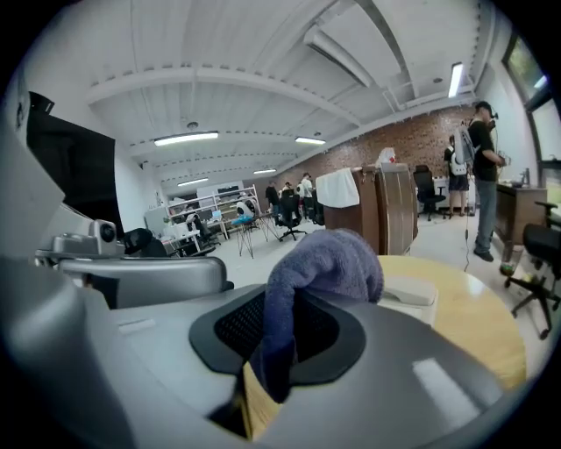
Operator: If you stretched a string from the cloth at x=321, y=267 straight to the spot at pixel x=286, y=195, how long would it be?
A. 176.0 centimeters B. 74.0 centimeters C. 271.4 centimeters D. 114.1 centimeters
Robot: C
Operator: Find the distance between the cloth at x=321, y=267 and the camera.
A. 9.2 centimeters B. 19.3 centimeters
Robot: A
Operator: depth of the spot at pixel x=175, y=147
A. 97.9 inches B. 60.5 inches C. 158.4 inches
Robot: A
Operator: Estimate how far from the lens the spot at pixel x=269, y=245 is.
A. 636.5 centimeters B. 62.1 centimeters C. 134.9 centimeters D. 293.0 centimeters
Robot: D
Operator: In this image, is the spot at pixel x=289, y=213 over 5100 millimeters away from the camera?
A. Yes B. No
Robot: B
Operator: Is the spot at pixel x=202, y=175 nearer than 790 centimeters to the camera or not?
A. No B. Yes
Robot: B
